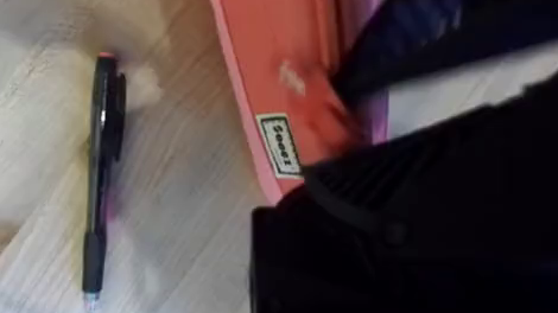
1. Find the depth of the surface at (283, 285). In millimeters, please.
approx. 140 millimeters
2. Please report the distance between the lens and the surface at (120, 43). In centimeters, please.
approx. 22.4 centimeters
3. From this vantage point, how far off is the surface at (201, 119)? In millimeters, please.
approx. 245 millimeters
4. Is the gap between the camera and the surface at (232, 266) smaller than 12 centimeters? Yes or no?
no
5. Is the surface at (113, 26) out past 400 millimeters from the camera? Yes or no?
no
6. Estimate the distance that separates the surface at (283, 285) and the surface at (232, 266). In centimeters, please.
approx. 13.1 centimeters
